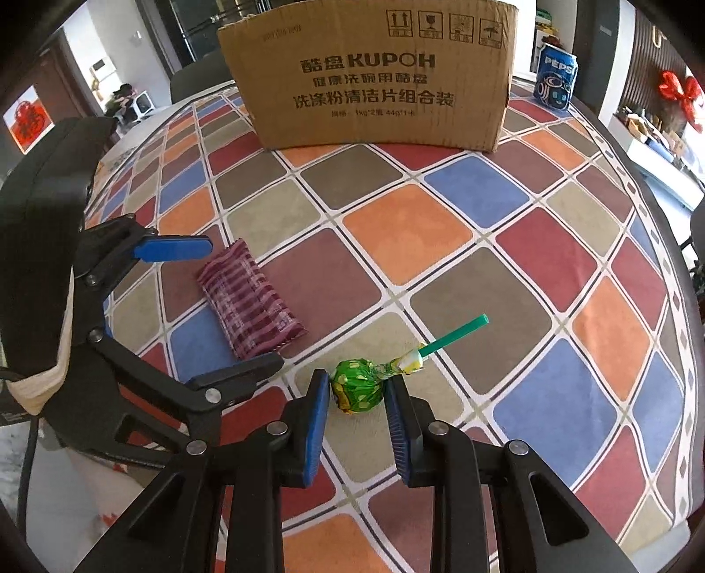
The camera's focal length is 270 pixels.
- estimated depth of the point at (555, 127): 223 millimeters
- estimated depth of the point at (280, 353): 145 millimeters
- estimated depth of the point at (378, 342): 141 millimeters
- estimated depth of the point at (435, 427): 74 millimeters
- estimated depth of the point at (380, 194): 188 millimeters
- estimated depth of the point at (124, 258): 113 millimeters
